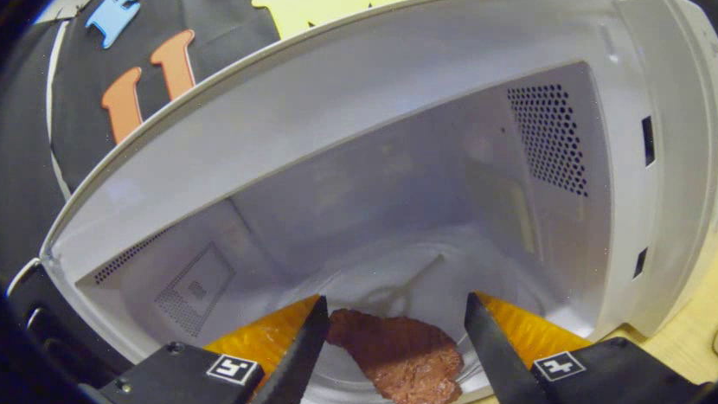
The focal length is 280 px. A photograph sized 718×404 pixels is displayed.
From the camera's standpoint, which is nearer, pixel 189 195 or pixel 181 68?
pixel 189 195

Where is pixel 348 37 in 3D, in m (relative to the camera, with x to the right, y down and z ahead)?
(-0.004, -0.044, 0.054)

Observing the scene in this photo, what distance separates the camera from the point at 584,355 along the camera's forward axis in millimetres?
56

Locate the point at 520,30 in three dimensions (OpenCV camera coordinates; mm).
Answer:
(43, -54, 52)

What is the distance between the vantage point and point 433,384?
15.0 cm

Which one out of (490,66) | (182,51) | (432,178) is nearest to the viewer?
(490,66)

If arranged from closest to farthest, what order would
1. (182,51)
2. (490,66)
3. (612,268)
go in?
(490,66) < (612,268) < (182,51)

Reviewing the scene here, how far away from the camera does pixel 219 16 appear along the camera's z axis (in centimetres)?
41.6

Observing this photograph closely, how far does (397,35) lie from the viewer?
5.4cm

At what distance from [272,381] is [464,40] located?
0.128 m

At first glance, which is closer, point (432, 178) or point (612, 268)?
point (612, 268)

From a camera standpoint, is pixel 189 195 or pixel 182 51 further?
pixel 182 51

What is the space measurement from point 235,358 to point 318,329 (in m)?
0.061

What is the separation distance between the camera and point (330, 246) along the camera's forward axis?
0.341 m

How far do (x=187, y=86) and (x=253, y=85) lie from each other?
1.843ft

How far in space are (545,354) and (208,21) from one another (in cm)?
73.6

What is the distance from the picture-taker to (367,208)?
0.329 meters

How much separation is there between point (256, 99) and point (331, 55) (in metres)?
0.021

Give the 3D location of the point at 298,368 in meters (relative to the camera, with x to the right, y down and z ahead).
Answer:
(-0.026, 0.077, 0.092)

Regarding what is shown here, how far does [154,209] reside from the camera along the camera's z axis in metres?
0.068

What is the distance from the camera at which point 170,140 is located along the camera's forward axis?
6.1cm

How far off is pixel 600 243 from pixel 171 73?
713 mm

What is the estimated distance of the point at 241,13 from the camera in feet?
1.412
